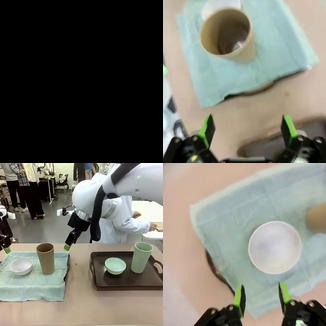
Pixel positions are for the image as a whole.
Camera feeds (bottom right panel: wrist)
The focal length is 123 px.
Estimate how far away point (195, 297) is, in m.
0.32
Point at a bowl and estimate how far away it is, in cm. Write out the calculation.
Pixel: (274, 247)
Opposite edges: (274, 221), (274, 274)
Span in the image = 274 - 221 = 53 px
True span ~ 12.7 cm
Depth = focal length * true span / span in the image = 123 * 12.7 / 53 = 29.5 cm
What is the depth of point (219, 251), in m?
0.30
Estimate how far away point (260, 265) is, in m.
0.30
